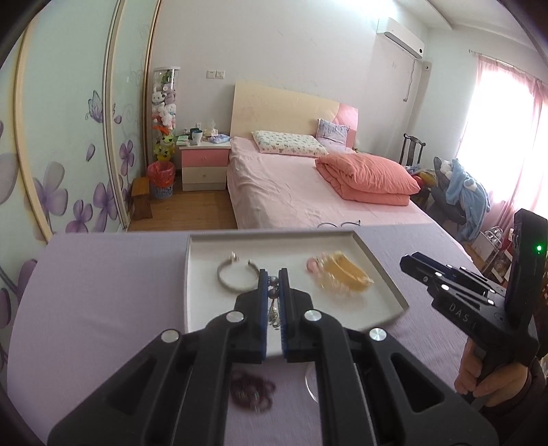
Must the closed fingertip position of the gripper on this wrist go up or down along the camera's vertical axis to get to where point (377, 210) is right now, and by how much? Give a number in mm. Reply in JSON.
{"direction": "up", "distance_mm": 121}

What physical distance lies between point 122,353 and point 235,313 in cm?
23.5

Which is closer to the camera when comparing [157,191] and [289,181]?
[289,181]

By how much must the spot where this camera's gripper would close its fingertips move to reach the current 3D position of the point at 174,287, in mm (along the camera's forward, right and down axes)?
(148, -145, 59)

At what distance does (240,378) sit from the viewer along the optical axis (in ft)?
0.620

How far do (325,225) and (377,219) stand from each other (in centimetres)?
41.9

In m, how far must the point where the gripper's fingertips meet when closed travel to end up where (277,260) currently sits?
0.230

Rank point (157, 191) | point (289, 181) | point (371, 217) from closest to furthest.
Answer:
point (371, 217)
point (289, 181)
point (157, 191)

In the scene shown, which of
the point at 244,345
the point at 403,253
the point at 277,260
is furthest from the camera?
the point at 403,253

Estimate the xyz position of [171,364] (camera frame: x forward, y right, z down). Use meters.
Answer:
(0.049, -0.032, 0.044)

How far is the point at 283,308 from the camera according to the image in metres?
0.086

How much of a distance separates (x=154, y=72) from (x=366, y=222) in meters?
2.082

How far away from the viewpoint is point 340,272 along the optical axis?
0.312 metres

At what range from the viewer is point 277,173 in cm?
143.2

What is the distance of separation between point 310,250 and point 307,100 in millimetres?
2076

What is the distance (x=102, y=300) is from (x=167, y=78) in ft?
6.196

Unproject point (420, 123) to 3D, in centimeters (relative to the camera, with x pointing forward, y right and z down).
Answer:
(228.7, 218.4, -148.8)

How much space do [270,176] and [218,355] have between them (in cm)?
138.4

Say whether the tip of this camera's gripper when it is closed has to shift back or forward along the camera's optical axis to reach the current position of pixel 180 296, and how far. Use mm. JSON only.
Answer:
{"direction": "forward", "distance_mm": 138}

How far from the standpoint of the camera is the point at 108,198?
3.454 ft

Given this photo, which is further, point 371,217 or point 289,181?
point 289,181

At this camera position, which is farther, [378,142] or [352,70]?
[378,142]

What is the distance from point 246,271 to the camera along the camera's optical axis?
0.329m

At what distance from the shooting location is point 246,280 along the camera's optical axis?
31.4cm

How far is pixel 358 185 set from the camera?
3.988 feet

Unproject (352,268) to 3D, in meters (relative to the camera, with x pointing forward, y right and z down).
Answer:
(0.334, 0.135, 0.075)

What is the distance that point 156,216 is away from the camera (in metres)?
1.514
